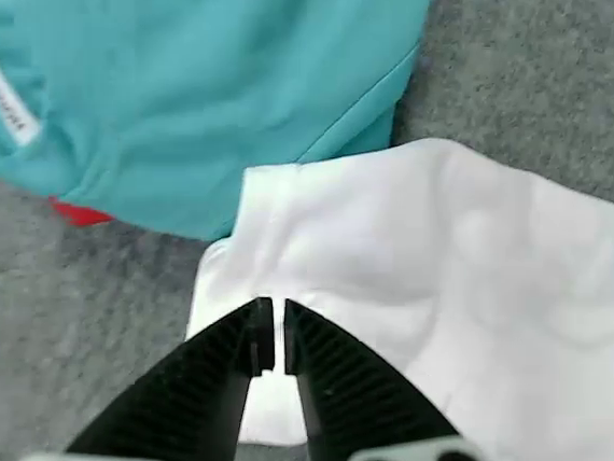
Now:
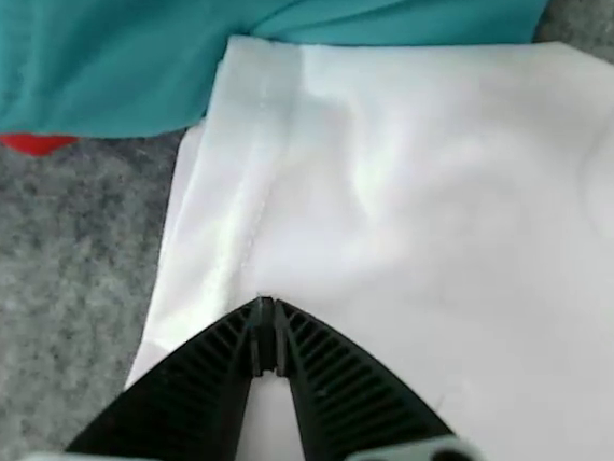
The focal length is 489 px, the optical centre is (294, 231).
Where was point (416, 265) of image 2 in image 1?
[336, 270]
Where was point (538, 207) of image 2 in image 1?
[407, 233]
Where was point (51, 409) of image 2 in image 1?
[111, 372]
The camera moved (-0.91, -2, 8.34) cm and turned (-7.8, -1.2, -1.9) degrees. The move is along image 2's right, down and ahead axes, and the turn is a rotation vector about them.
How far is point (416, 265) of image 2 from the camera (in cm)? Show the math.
Same point in image 1: (336, 270)
Lens distortion: small
Corrected for the turn = (336, 270) rotated by (7.8, 1.2, 1.9) degrees = (346, 205)
Shift in x = 346 - 416 = -70 px
Pixels from centre = 346 - 294 = 52 px
Depth = (focal length * move right - pixels from centre * move ahead) / shift = (489 * (-0.91) - 52 * 8.34) / (-70) = (-444.99 - 433.68) / (-70) = -878.67 / (-70) = 12.6 cm
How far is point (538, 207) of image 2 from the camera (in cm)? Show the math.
Same point in image 1: (407, 233)
Lens distortion: small
Corrected for the turn = (407, 233) rotated by (7.8, 1.2, 1.9) degrees = (420, 170)
Shift in x = 420 - 538 = -118 px
Pixels from centre = 420 - 294 = 126 px
Depth = (focal length * move right - pixels from centre * move ahead) / shift = (489 * (-0.91) - 126 * 8.34) / (-118) = (-444.99 - 1050.84) / (-118) = -1495.83 / (-118) = 12.7 cm
